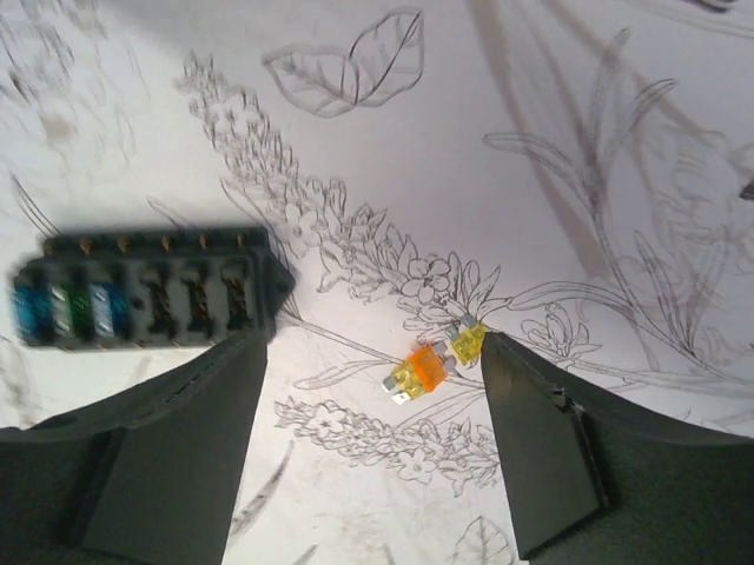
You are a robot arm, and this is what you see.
What is the depth gap between the gripper fingertips and the black oblong plastic fuse box at 145,287, along the approach direction only?
1. 0.032 metres 2. 0.049 metres
Answer: 1
I'd like the distance from the camera to the flower-printed table cover at 524,165.
1. 1.214 metres 2. 0.201 metres 3. 0.366 metres 4. 0.667 metres
Answer: 2
Left or right: where is the black oblong plastic fuse box at 145,287 relative to the jaws?
1. right 2. left
Answer: 2
